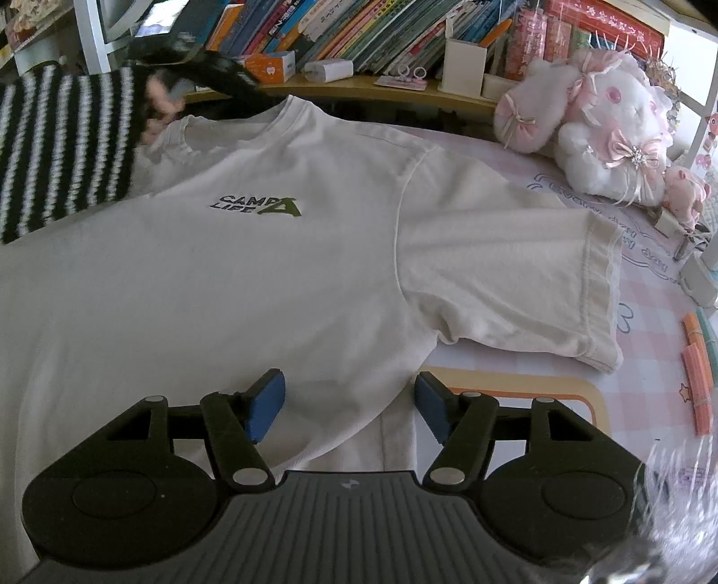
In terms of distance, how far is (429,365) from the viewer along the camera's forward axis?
0.17 meters

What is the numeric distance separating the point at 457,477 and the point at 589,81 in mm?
373

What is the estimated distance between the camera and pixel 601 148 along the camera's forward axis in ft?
0.79

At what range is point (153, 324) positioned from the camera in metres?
0.18

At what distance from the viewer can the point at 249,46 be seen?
37.9 cm

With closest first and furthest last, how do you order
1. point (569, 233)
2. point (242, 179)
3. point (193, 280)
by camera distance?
point (193, 280)
point (569, 233)
point (242, 179)

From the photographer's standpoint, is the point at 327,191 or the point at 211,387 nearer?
the point at 211,387

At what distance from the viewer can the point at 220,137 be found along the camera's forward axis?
13.17 inches

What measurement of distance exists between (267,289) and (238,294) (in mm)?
19

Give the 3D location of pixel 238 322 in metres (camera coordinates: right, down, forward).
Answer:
(-0.063, 0.014, 0.187)

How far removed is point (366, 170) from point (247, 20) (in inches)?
13.25

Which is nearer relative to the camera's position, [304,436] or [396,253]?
[304,436]

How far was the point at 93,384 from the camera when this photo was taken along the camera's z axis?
0.15 m

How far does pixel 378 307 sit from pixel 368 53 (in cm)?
38.2

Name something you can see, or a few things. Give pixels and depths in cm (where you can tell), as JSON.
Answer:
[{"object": "pink checked cover", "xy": [651, 324]}, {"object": "cream T-shirt", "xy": [269, 279], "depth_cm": 20.8}, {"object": "white pen holder", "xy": [465, 63], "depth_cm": 31.6}, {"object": "striped sleeve", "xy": [59, 148]}]

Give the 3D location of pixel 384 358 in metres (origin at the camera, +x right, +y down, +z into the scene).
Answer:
(0.018, 0.031, 0.168)

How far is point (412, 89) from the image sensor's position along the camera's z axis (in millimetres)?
353

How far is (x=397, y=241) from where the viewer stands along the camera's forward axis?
0.23 m
